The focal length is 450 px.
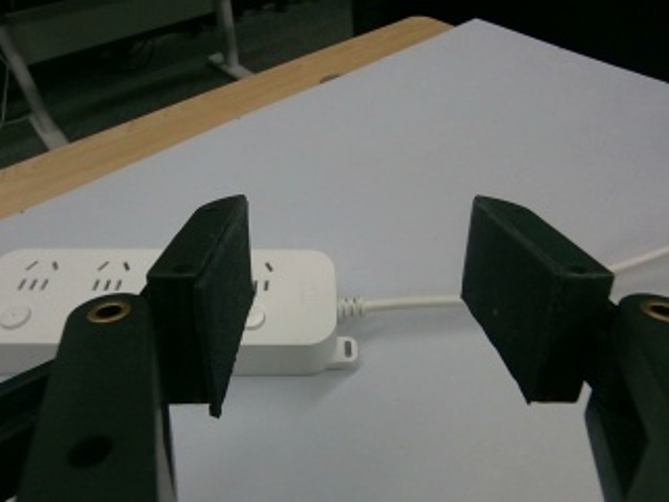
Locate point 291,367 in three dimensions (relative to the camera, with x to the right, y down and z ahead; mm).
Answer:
(-23, 63, 246)

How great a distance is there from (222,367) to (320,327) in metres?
0.152

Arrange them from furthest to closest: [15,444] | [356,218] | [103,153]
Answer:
[103,153], [356,218], [15,444]

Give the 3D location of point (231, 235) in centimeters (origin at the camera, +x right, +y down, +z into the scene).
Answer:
(-2.1, -0.3, 9.4)

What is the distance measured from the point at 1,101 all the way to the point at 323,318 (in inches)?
80.69

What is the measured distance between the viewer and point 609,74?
52.4 centimetres

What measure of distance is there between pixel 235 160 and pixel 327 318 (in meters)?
0.209

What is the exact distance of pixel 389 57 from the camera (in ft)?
1.791

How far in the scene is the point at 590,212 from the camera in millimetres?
356

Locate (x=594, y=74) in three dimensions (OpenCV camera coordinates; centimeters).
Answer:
(30.0, -20.4, 52.3)

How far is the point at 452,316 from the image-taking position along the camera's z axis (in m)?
0.284

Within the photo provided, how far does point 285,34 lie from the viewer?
2302 mm

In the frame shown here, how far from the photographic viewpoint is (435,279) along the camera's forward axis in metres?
0.305

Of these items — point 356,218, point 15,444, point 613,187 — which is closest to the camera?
point 15,444

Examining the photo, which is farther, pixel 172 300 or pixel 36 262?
pixel 36 262

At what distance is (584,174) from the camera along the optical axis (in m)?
0.390

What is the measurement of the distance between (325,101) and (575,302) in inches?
16.88

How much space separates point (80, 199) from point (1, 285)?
0.119m

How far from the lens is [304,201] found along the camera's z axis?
0.358m

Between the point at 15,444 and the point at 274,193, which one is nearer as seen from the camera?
the point at 15,444

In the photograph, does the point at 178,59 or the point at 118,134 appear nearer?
the point at 118,134

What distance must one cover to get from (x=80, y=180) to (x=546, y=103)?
464 mm

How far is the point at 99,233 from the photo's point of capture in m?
0.328
